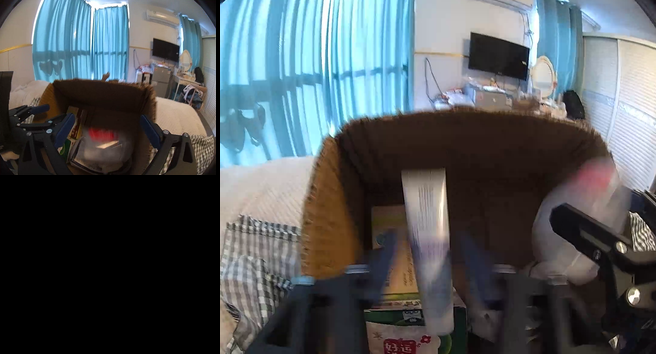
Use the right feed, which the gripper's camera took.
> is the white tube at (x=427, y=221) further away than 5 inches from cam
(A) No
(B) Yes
(A) No
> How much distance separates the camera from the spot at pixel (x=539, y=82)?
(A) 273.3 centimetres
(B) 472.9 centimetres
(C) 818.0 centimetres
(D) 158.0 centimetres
(D) 158.0 centimetres
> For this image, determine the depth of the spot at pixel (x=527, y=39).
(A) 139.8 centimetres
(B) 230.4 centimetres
(A) 139.8 centimetres
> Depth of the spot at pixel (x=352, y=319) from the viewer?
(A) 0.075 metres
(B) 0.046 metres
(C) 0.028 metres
(B) 0.046 metres
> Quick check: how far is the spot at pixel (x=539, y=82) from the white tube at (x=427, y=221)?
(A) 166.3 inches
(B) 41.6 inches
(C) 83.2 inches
(C) 83.2 inches
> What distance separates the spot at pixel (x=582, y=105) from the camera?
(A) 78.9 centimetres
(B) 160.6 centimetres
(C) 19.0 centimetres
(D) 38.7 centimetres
(B) 160.6 centimetres
